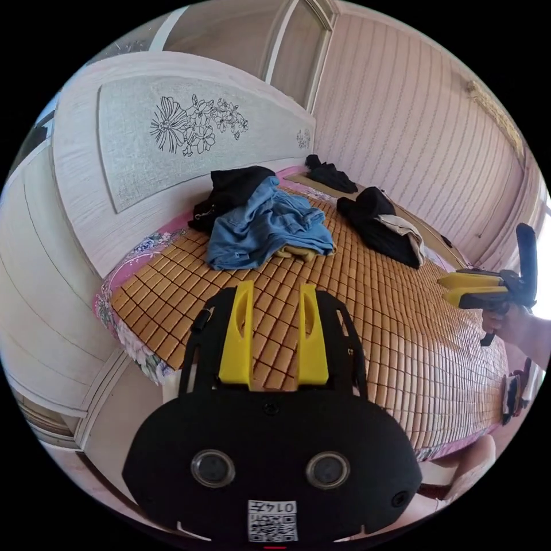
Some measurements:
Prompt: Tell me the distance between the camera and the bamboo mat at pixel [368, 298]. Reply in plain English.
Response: It's roughly 14.5 inches from the lens.

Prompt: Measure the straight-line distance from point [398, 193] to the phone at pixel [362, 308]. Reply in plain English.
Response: I can't answer that: there isn't a phone in the photo.

